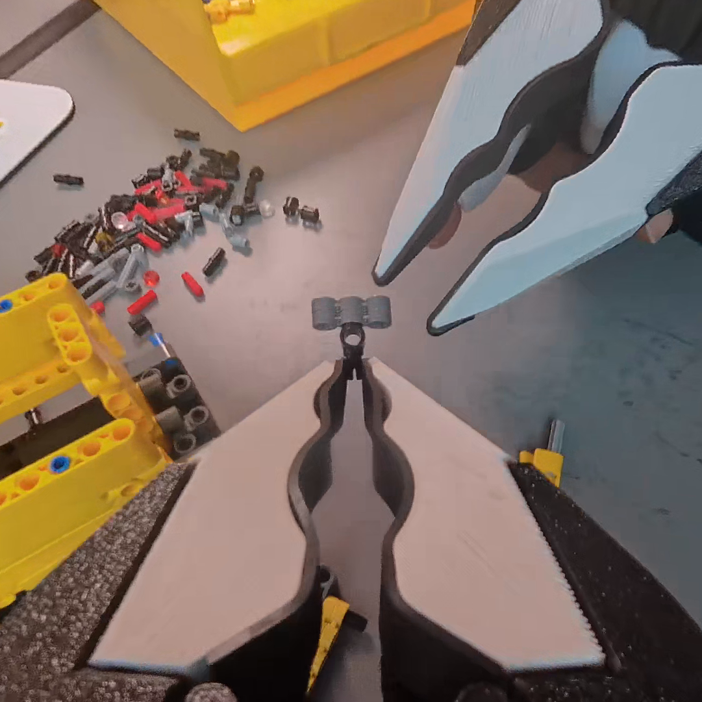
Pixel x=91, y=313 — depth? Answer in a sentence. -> From the viewpoint of this photo, pixel x=91, y=313 is 18.1 centimetres away.
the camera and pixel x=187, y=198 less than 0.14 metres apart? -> No.
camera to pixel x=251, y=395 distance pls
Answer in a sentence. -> Seen from the camera, pixel x=251, y=395 lies at a depth of 22.4 centimetres.
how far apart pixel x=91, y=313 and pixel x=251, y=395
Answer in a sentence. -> The straight-line distance between pixel x=91, y=313 and pixel x=251, y=395 is 7.0 centimetres.
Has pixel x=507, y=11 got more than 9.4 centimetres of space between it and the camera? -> Yes.
